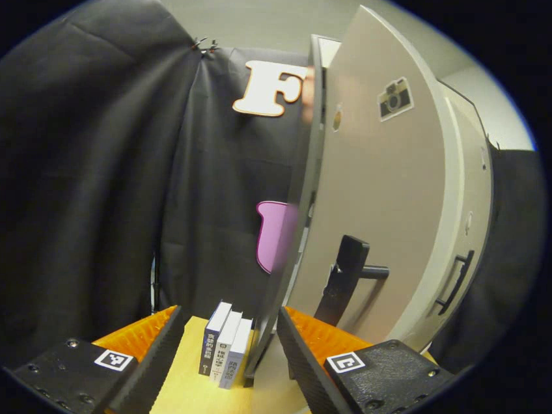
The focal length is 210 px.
In terms of depth, which comes first from the camera: the point at (218, 68) or the point at (142, 234)? Answer: The point at (142, 234)
how far away is the point at (234, 94) from the point at (338, 134)
Write numbers in words. Answer: Five hundred ninety-one millimetres
How far apart, point to point, are the point at (142, 234) and the point at (318, 110)? Write numbers in words. Answer: Five hundred eighty-two millimetres
